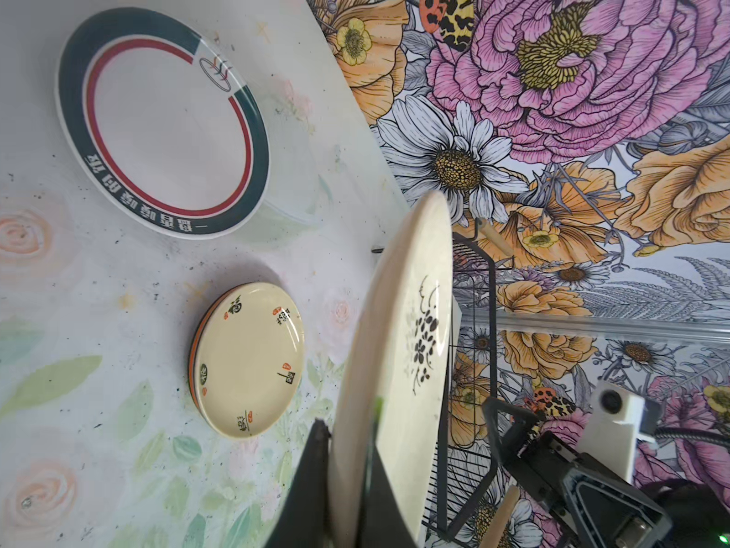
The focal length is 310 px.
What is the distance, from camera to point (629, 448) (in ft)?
1.018

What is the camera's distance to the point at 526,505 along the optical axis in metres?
0.790

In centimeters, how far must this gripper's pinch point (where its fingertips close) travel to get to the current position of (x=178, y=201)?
25.5

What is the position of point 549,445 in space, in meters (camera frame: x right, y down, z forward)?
(0.197, 0.172, 0.355)

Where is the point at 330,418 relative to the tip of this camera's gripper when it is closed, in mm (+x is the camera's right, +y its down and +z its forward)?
(-48, 161, 387)

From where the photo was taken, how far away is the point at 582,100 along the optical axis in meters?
0.471

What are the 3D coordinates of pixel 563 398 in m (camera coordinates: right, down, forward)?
(0.513, 0.302, 0.859)

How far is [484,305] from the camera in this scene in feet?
3.343

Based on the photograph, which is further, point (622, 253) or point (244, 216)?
point (622, 253)

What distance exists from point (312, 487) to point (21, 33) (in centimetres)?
33.7

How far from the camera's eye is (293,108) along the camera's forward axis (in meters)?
0.424

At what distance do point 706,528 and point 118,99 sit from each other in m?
0.585

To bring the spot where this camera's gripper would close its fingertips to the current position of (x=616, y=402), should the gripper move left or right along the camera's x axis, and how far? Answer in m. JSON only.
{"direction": "right", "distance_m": 0.254}

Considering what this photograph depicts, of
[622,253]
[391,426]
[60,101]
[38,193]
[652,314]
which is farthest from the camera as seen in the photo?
[652,314]

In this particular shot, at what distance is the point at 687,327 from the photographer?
0.800 metres

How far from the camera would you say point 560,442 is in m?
0.352

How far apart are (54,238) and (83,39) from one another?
136 millimetres

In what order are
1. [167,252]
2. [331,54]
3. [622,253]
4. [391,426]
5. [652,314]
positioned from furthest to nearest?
1. [652,314]
2. [622,253]
3. [331,54]
4. [167,252]
5. [391,426]

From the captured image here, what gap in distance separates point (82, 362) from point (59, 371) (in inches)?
0.57

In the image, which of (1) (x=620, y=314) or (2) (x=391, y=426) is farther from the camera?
(1) (x=620, y=314)

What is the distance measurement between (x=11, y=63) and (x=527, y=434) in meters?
0.556

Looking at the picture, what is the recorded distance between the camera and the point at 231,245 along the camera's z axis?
0.339 m

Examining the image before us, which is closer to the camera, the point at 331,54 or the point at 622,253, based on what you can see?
the point at 331,54

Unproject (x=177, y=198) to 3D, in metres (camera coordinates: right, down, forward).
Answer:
(-0.169, -0.063, 0.261)

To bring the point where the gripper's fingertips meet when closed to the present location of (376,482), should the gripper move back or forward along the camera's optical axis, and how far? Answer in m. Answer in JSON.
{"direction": "back", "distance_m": 0.024}

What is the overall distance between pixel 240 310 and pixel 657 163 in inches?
25.82

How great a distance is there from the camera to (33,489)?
0.678 feet
